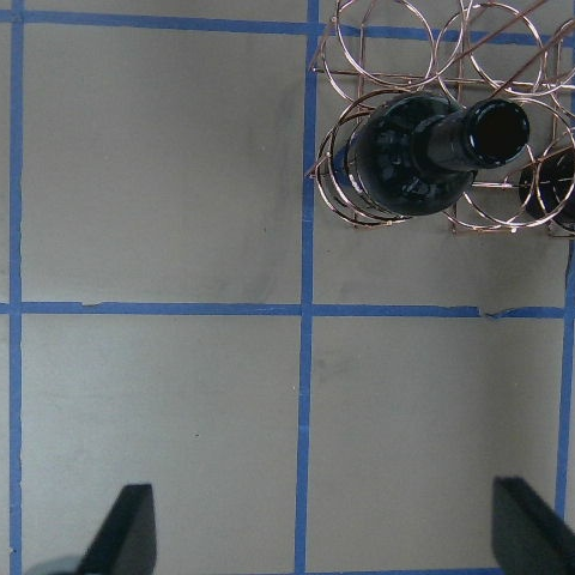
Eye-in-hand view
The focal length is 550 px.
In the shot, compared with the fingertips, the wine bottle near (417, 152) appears higher.
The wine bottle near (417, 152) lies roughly 0.189 meters from the fingertips.
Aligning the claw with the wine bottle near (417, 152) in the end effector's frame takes 0.059 meters to the right and 0.116 meters up.
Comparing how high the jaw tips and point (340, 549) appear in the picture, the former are higher.
